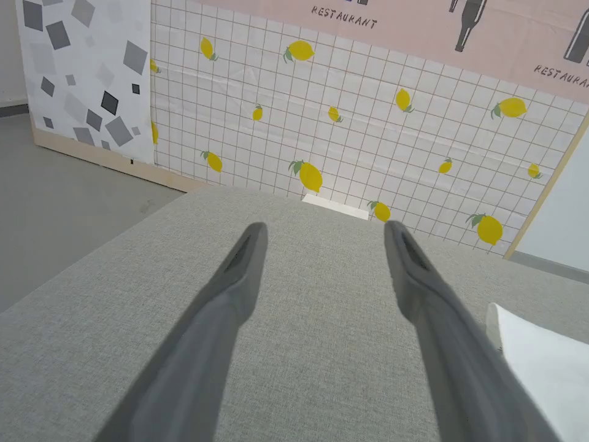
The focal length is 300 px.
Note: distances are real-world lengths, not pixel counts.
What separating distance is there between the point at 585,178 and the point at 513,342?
3.452 feet

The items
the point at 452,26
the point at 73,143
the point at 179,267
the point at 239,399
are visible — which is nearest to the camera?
the point at 239,399

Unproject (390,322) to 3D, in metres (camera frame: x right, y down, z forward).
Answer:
(0.090, 0.096, 0.282)

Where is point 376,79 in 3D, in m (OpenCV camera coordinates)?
(0.227, -0.396, 0.812)

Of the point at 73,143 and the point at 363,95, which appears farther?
the point at 73,143

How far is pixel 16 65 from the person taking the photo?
1391 mm

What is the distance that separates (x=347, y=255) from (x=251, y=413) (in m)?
0.211

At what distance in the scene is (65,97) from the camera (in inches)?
44.26

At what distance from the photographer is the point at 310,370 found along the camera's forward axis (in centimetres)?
23.2

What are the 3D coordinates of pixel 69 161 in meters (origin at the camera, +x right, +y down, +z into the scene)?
(-0.908, -0.240, 1.246)

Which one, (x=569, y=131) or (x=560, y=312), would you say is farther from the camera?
(x=569, y=131)

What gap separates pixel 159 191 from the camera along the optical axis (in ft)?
3.872

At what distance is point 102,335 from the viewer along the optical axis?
23.7 cm

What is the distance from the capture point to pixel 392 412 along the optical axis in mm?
210

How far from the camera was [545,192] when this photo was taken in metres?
0.808

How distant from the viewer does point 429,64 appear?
29.86 inches

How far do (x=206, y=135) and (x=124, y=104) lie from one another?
31.8 cm

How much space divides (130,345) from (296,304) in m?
0.136

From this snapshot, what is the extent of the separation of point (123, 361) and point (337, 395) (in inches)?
6.07

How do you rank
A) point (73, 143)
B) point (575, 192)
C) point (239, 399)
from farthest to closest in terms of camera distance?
point (73, 143) → point (575, 192) → point (239, 399)

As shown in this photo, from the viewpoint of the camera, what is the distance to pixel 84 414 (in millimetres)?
190

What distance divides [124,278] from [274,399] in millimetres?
180
